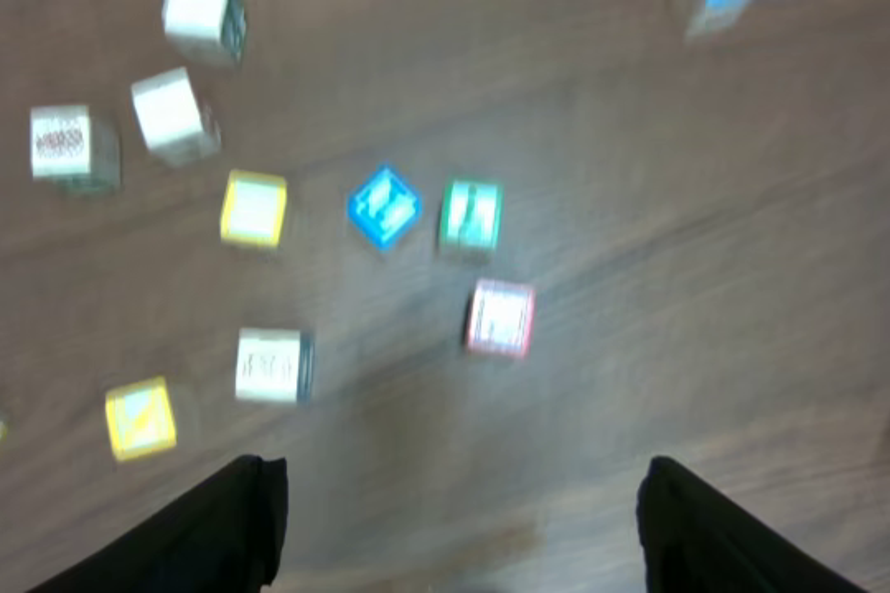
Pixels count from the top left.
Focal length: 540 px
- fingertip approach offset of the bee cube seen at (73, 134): 0.213m
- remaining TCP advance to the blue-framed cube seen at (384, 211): 0.197m
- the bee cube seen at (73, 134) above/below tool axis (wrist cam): Up by 0.027m
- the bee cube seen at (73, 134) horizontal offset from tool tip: Left by 0.192m
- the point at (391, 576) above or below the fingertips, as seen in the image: Below
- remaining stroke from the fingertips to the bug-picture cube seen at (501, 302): 0.169m
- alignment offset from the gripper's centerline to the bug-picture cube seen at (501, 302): Right by 0.029m / down by 0.048m
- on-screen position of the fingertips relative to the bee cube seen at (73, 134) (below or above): Below
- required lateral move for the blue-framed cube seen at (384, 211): Left
